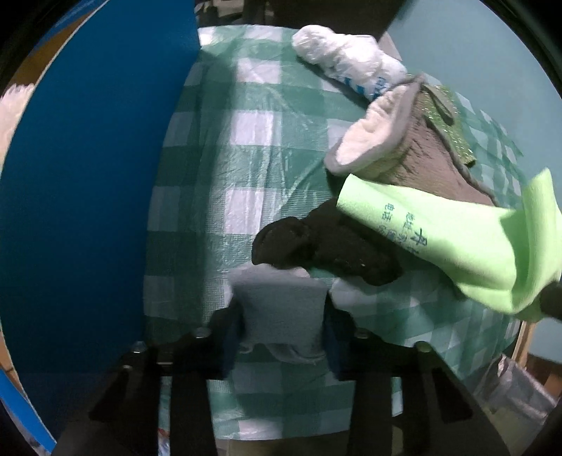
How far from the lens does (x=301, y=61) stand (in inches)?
4.74

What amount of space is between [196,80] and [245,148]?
0.224 ft

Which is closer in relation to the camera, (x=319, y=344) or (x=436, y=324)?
(x=319, y=344)

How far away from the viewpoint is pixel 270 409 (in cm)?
10.8

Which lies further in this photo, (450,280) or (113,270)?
(450,280)

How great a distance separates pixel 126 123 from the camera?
8.6 cm

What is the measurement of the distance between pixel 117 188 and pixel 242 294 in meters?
0.09

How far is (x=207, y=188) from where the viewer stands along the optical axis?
11.0 centimetres

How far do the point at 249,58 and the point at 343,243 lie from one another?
0.14 m

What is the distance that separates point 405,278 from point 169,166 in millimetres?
161

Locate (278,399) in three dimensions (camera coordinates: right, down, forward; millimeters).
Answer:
(-1, 104, 109)

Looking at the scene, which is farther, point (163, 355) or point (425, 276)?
point (425, 276)

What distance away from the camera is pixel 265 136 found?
11.5 cm

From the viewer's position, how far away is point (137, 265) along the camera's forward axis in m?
0.10

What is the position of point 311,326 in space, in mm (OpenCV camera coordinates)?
(16, 46, 101)

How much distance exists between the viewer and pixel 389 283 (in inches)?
4.75

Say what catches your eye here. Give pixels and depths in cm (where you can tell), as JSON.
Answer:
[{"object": "small grey cloth", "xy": [281, 326], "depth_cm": 10.2}, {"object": "black sock", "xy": [316, 246], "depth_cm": 10.8}, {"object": "white fleecy underside", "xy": [372, 137], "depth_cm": 10.5}, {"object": "checked tablecloth", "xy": [246, 158], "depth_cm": 11.4}, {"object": "open blue box", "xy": [88, 175]}]

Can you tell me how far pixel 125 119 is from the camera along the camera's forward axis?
0.08 m
